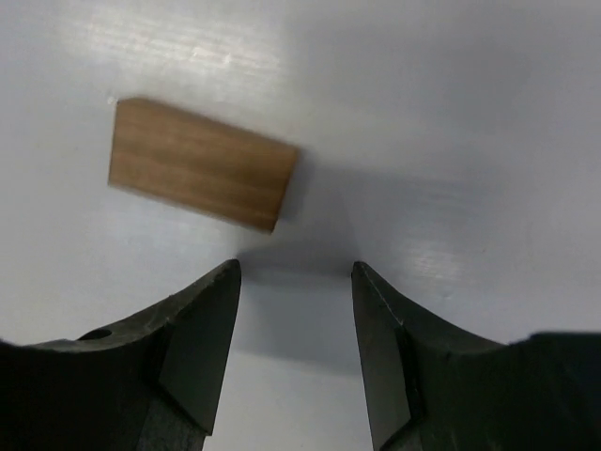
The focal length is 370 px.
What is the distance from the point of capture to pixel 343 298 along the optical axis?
6.16 inches

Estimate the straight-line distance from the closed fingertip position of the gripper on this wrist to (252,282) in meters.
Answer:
0.020

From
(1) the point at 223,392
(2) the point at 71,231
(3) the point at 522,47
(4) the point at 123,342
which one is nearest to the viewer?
(4) the point at 123,342

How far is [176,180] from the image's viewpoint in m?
0.133

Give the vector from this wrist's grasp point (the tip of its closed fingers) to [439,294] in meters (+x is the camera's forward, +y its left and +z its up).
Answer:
(0.005, -0.061, -0.011)

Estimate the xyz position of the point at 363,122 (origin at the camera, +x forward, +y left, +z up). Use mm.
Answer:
(129, -19, 35)

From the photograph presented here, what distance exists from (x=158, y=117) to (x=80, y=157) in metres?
0.037

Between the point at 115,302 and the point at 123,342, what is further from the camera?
the point at 115,302

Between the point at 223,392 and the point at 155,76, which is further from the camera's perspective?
the point at 223,392

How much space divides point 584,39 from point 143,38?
0.469ft

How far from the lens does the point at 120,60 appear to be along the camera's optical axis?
12.3 cm

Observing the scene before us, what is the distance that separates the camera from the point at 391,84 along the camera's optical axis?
4.87 inches

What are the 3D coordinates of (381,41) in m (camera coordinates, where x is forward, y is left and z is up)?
(0.119, -0.024, 0.059)

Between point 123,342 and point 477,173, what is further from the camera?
point 477,173

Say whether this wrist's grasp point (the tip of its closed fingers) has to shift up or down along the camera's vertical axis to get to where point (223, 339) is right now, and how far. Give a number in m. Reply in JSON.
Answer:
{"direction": "down", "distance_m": 0.019}

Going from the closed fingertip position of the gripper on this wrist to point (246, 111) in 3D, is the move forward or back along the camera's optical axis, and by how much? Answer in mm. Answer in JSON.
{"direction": "back", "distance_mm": 21}

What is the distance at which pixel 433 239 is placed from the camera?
5.70 inches

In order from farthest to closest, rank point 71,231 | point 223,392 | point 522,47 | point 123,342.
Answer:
1. point 223,392
2. point 71,231
3. point 522,47
4. point 123,342

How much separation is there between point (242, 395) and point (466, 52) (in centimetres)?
17.4

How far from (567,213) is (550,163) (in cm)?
2.2

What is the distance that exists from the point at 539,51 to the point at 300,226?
0.329 feet

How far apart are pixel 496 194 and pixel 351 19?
0.081 metres

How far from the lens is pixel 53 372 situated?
46mm

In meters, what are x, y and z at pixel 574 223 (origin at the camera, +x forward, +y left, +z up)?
(0.141, -0.103, 0.000)

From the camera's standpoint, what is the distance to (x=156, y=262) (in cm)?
15.2

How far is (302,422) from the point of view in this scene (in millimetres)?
186

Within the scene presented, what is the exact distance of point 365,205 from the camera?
140 mm
